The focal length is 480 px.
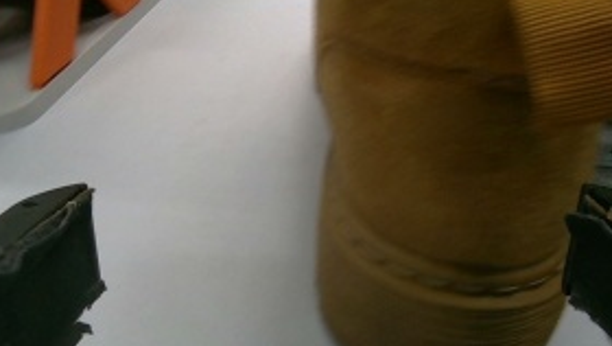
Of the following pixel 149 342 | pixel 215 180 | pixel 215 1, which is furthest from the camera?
pixel 215 1

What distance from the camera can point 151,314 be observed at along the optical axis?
0.18m

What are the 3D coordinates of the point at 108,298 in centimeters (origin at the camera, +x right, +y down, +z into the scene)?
(-7.7, 4.9, 18.1)

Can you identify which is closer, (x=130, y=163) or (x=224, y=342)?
(x=224, y=342)

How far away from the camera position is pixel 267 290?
18.7cm

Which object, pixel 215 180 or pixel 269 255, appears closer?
pixel 269 255

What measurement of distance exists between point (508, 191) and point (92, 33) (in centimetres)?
31.0

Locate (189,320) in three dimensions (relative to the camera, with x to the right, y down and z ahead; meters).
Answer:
(-0.044, 0.055, 0.176)

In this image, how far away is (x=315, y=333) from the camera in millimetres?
175

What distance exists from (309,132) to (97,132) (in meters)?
0.12

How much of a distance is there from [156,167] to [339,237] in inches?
5.12

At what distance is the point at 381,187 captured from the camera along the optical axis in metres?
0.13

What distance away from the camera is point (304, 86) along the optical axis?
0.30 metres

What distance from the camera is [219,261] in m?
0.20

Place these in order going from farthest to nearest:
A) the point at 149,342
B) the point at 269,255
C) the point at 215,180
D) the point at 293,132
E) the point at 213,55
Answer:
the point at 213,55, the point at 293,132, the point at 215,180, the point at 269,255, the point at 149,342

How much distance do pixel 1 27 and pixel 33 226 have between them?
1.108 feet

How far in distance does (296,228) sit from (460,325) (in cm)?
9.4

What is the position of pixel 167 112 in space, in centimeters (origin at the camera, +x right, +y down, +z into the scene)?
(-8.2, -3.5, 27.6)

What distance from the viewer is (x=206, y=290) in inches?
7.32

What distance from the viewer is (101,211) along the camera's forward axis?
0.21 metres

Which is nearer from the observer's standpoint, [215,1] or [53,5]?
[53,5]

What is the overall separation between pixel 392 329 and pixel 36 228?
10.6 cm

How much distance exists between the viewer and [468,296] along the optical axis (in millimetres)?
130
